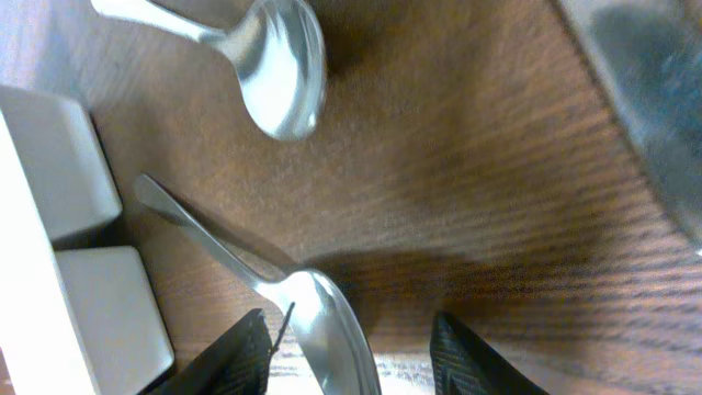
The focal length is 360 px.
<question>How far is the spoon located at (271, 47) beyond where the jaws currently end, along the gripper axis (cm)?</question>
<answer>Looking down the gripper's axis, the fingertips are behind the spoon located at (271, 47) by 4.5 centimetres.</answer>
<question>How far is the spoon located at (271, 47) displaced sideways from the gripper fingers (cm)?</question>
<answer>To be in line with the spoon located at (271, 47), the fingertips should slide 2.3 centimetres left.</answer>
<question>Up or down in my own frame, to aim at the spoon located at (271, 47)?</question>
<answer>In image space, the end effector points at the spoon located at (271, 47) after moving up.</answer>
